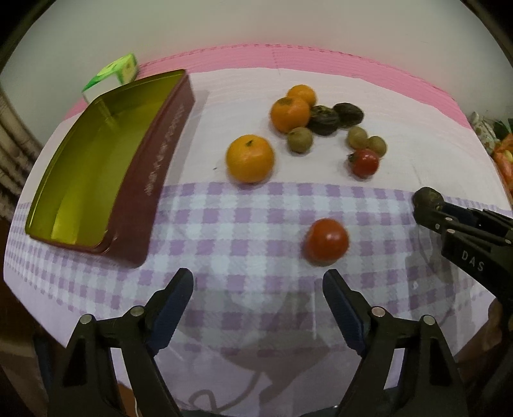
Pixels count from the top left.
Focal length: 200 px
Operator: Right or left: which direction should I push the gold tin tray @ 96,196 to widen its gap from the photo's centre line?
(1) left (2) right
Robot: 1
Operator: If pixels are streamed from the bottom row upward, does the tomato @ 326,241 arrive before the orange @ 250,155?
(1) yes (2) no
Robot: 1
